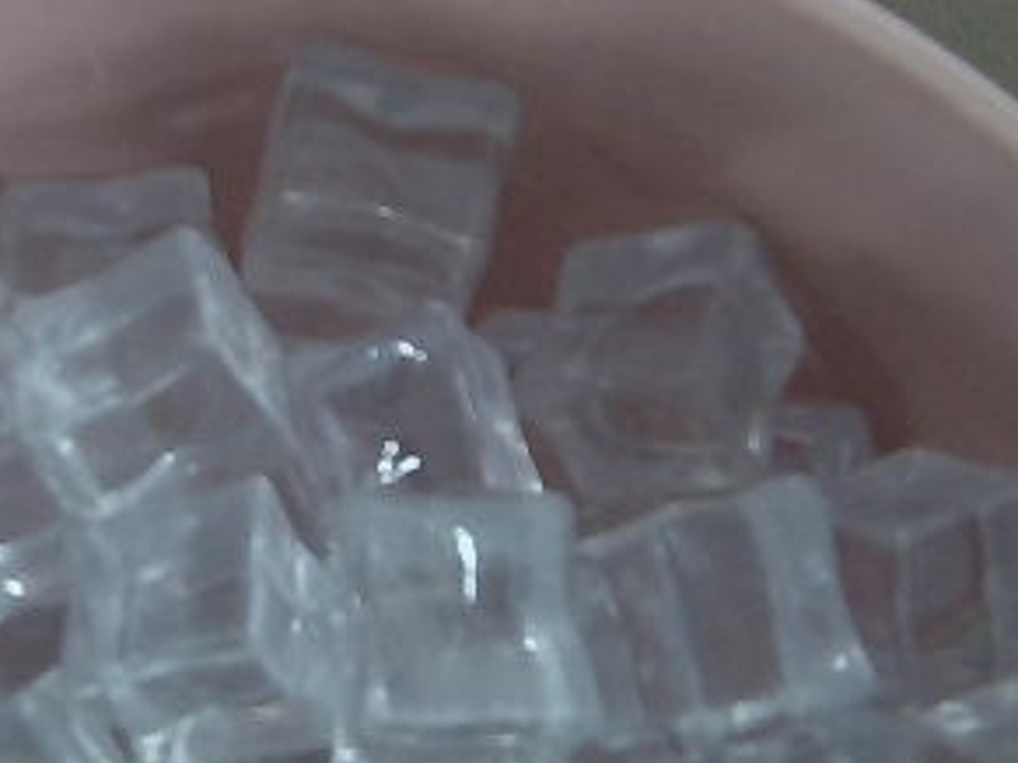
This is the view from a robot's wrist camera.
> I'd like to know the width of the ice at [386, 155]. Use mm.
Just about 25mm.
